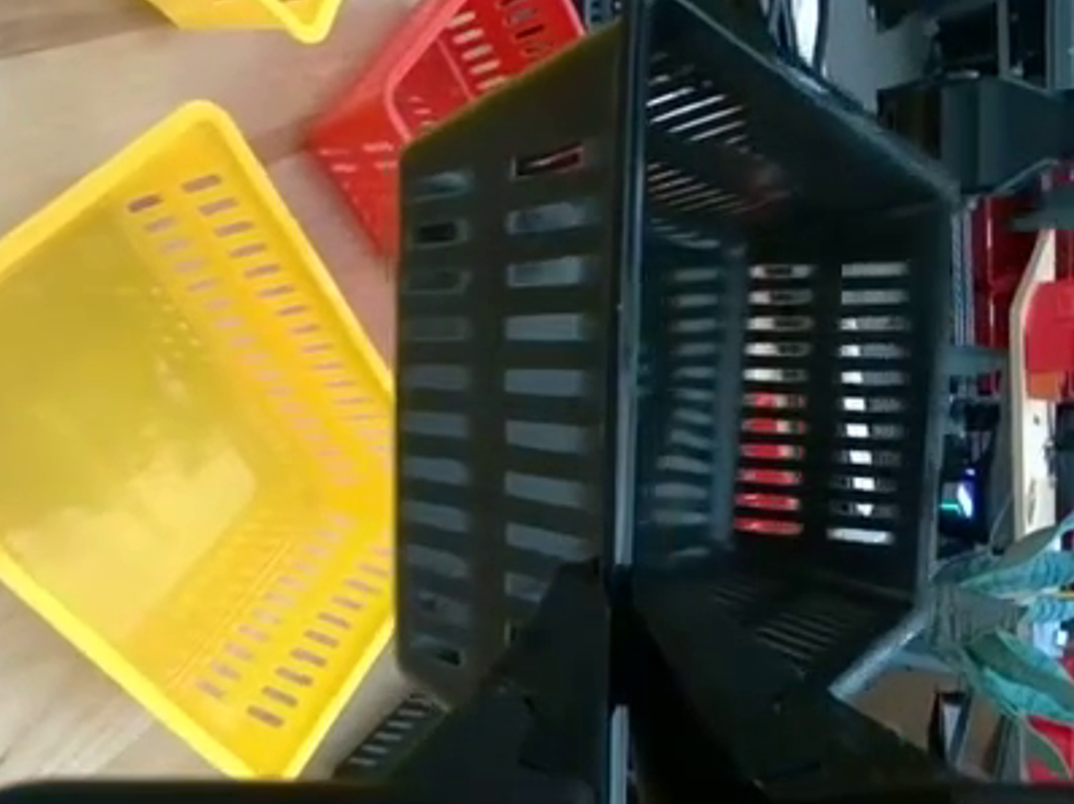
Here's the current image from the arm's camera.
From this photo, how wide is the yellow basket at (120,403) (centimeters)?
11.2 cm
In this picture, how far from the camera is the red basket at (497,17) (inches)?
13.2 in
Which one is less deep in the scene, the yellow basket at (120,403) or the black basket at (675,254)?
the black basket
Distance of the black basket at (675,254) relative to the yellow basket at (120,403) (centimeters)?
16.1 cm
